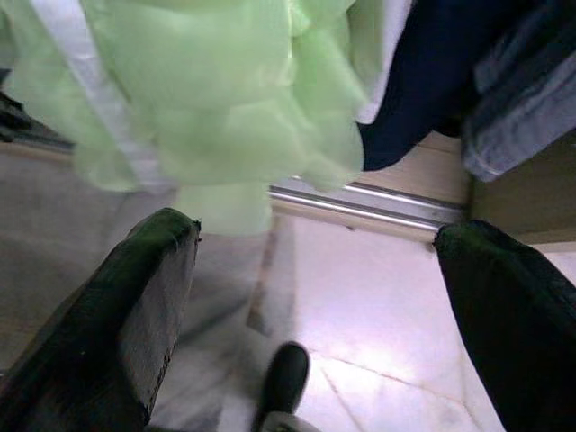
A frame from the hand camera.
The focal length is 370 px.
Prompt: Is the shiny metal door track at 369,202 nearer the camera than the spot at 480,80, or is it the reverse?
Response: spot at 480,80

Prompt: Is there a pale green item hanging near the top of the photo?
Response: Yes, a pale green puffy item hangs near the top.

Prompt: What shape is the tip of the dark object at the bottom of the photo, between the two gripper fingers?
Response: The tip of the dark object is rounded.

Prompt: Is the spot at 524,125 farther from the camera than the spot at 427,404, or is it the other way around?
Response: spot at 427,404

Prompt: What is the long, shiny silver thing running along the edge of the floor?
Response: It is a metal track, like one for a sliding door.

